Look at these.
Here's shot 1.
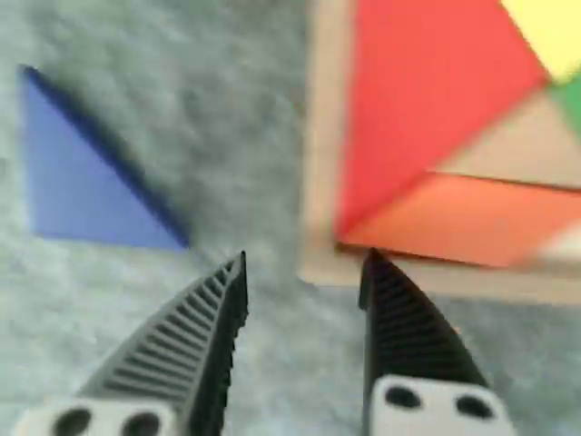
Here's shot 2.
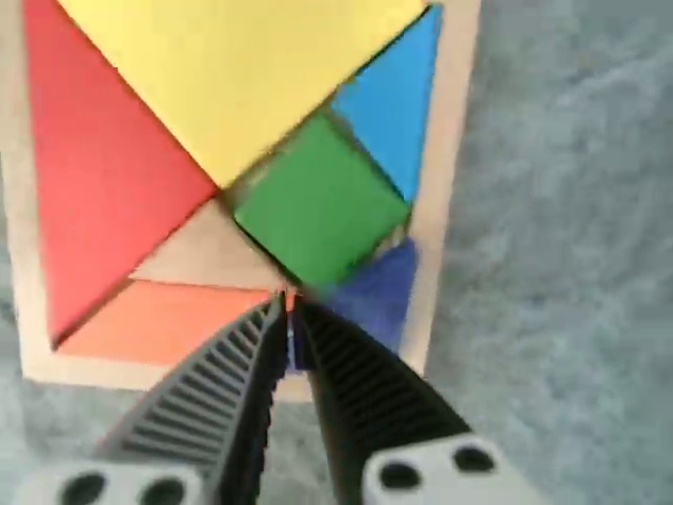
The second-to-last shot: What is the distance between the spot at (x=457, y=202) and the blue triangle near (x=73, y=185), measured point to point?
Estimated: 10.8 centimeters.

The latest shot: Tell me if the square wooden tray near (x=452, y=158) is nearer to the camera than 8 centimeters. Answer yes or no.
no

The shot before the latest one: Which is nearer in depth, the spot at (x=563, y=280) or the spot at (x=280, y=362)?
That would be the spot at (x=563, y=280).

